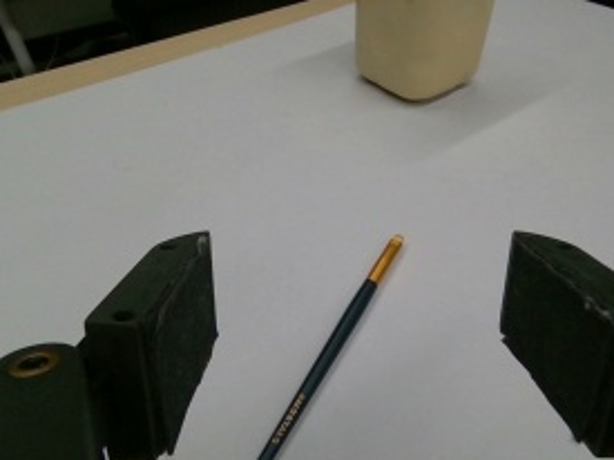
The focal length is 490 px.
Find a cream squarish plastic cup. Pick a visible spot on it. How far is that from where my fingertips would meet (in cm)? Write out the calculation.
Where the fingertips would meet: pixel (352, 247), depth ≈ 10.8 cm
Cream squarish plastic cup: pixel (420, 36), depth ≈ 34.4 cm
Ahead = object depth − fingertip depth = 34.4 − 10.8 = 23.6 cm
Right of the fingertips ≈ 5.9 cm
Down from the fingertips ≈ -16.0 cm
Straight-line distance = √(ahead² + right² + down²) = √(23.6² + 5.9² + (-16.0)²) = 29.1 cm
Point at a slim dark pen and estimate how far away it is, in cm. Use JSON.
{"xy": [365, 295], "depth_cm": 24.4}
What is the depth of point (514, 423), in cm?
20.3
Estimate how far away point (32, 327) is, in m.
0.234
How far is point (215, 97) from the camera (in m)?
0.395
